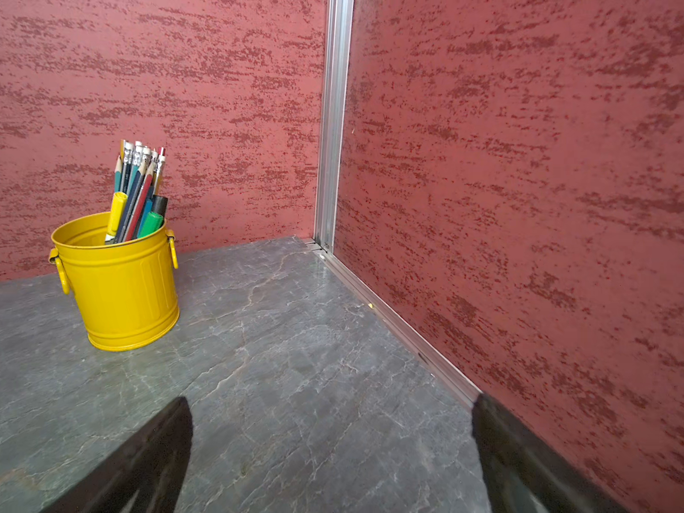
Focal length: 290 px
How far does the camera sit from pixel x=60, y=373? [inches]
10.5 in, roughly.

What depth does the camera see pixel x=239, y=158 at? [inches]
Its depth is about 19.4 in.

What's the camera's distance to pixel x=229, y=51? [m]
That's 0.425 m.

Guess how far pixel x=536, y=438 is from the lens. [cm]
The depth is 7.8 cm.

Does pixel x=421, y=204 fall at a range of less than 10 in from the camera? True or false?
False

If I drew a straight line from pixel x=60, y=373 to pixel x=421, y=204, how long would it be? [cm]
Somewhere around 44.3 cm.

